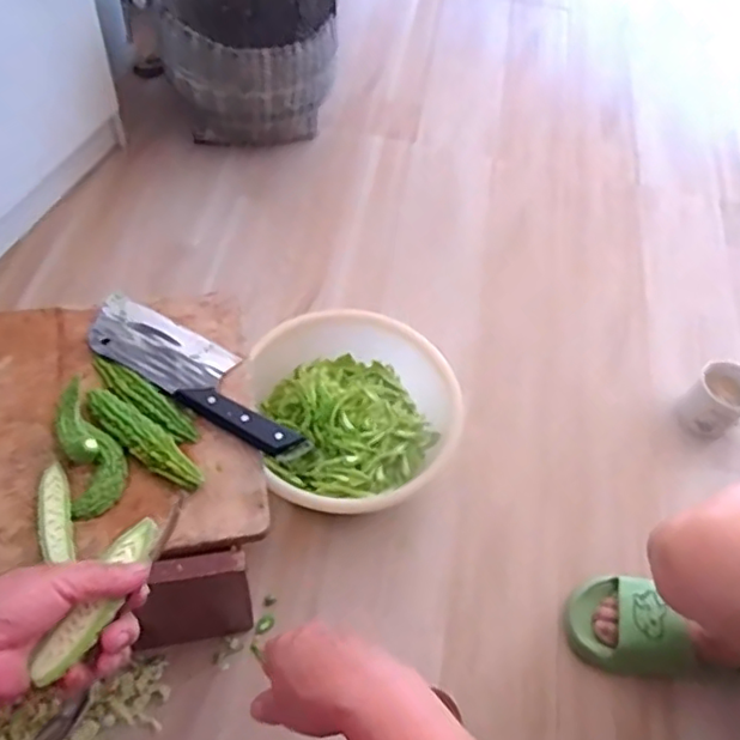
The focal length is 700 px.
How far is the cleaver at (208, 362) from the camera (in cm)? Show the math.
Edges: (96, 316), (310, 444)
Real size ≈ 26.3 cm
Apparent size = √((310 − 96)² + (444 − 316)²) = 249 px
Distance from the camera = focal length × real size / apparent size = 700 × 26.3 / 249 = 73.9 cm
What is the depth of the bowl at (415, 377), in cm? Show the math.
Edges: (251, 397), (463, 397)
Real size ≈ 28.8 cm
Apparent size = 463 − 251 = 212 px
Distance from the camera = focal length × real size / apparent size = 700 × 28.8 / 212 = 95.1 cm
